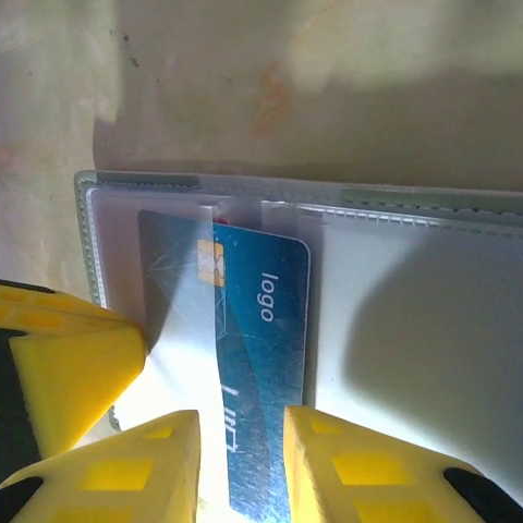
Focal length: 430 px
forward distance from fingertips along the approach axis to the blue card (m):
0.017
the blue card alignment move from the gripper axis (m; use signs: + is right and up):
+0.003, +0.030
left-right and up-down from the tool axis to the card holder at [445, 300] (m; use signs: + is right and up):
+0.036, +0.035
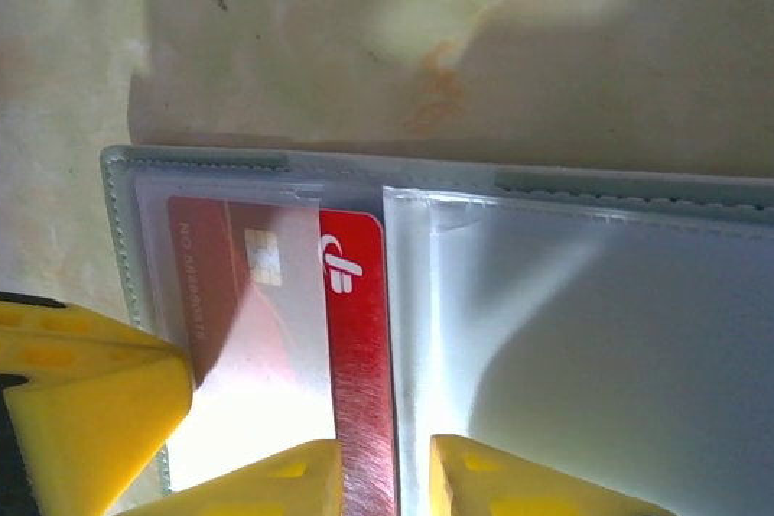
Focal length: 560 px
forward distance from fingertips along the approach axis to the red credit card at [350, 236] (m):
0.018
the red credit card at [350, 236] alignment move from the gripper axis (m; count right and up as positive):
-0.006, +0.033
